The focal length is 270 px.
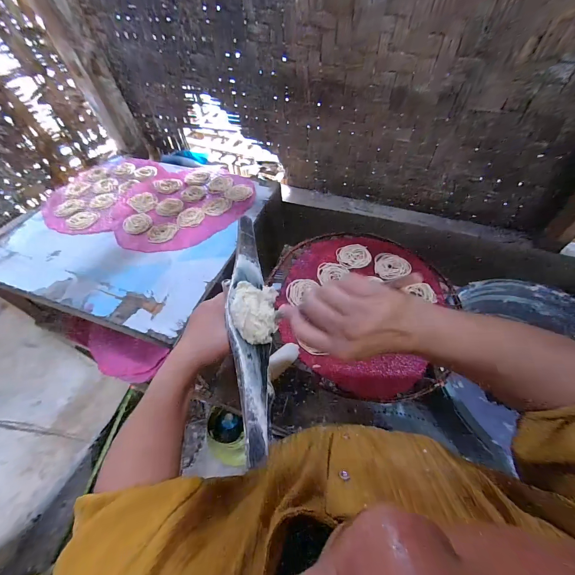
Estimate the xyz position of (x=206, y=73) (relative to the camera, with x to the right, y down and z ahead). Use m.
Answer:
(-0.248, -0.657, 0.825)

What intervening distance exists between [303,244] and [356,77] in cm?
42.9

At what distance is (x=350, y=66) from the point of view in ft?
2.115

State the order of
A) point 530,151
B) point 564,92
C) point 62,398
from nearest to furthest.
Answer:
point 564,92
point 530,151
point 62,398

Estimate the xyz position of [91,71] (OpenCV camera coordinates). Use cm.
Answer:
(-64.5, -71.2, 88.7)

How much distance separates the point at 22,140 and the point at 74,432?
1117 millimetres

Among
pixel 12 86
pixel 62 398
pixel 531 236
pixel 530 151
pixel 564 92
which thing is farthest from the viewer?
pixel 62 398

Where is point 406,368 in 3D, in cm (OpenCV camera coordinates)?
(20.0, 13.6, 45.3)

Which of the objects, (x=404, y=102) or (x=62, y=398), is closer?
(x=404, y=102)

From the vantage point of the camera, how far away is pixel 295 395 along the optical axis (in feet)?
2.111

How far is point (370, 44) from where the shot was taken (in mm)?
599

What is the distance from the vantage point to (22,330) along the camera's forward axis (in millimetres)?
879

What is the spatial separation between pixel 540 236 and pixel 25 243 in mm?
1301

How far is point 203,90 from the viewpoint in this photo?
2.888ft

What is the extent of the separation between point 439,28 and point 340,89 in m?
0.229

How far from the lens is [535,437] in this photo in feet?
0.716

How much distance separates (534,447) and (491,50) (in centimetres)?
71.1

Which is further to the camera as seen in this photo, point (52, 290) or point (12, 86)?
point (12, 86)

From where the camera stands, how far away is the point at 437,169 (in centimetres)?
76.5

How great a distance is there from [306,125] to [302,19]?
231 mm

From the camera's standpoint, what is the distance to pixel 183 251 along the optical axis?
617mm

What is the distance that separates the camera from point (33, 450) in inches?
40.14

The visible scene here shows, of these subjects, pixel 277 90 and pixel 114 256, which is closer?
pixel 114 256
